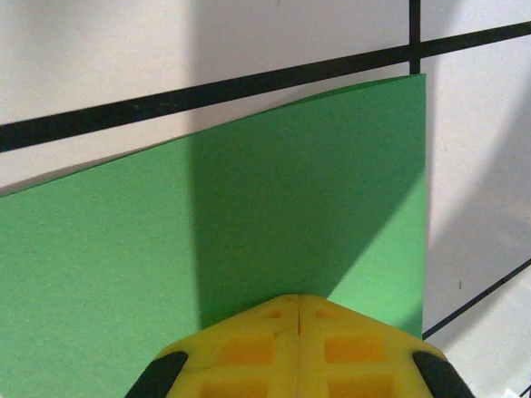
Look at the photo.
Before grasping, in my camera's picture, do I need to go up or down to point straight at the sheet at [272, 208]? -> up
Exercise: find the lateral displacement from the fingertips to the sheet at [272, 208]. Give it in centimetres. -> left: 0.5 centimeters
